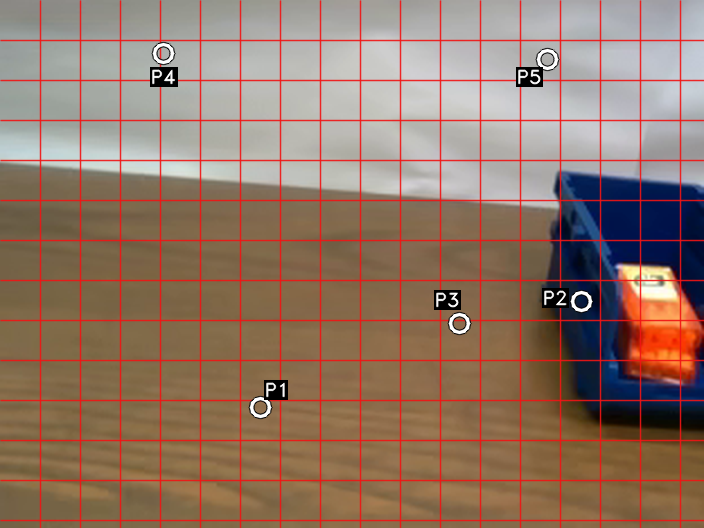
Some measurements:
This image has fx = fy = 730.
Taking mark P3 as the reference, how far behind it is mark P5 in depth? 0.104 m
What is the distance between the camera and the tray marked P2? 0.407 m
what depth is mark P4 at 0.591 m
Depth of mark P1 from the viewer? 0.379 m
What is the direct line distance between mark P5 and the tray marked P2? 0.239 m
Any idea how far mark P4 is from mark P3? 0.320 m
